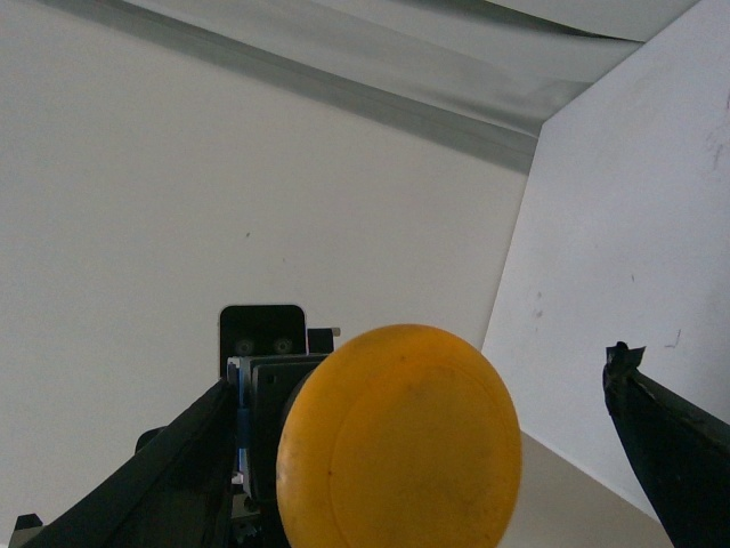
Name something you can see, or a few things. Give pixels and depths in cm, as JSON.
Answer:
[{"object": "yellow button", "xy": [400, 440], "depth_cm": 7.1}]

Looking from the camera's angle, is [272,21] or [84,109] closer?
[272,21]

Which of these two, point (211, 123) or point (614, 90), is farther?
point (211, 123)

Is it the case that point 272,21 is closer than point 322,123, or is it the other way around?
point 272,21

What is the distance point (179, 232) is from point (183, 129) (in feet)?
0.51

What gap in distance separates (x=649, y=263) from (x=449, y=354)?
0.44 m

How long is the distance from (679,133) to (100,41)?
2.511 feet

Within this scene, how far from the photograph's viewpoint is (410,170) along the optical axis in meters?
0.74

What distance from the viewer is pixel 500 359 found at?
0.69 m

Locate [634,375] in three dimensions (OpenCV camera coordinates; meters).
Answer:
(0.054, 0.019, 0.090)

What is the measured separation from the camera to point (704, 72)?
1.390ft

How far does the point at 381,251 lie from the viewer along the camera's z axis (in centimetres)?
72.8

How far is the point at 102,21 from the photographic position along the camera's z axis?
2.195ft

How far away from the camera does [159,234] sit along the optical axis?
0.68m

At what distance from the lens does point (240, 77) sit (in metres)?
0.70

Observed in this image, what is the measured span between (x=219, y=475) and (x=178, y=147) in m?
0.69

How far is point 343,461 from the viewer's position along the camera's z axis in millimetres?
69

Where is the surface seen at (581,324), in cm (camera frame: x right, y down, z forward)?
(24.3, 5.1, 51.0)
